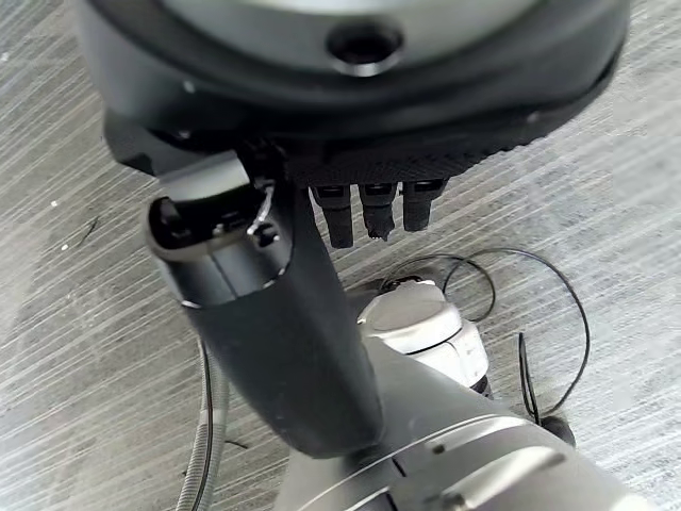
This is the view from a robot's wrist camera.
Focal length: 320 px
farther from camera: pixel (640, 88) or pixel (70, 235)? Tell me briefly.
That's pixel (70, 235).
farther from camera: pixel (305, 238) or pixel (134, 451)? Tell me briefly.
That's pixel (134, 451).
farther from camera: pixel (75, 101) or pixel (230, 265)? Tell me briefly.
That's pixel (75, 101).
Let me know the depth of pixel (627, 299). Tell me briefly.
It's roughly 534 millimeters from the lens.
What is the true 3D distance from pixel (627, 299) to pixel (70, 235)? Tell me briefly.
That's roughly 1134 millimeters.
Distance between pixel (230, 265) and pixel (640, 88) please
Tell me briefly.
They're about 755 millimeters apart.
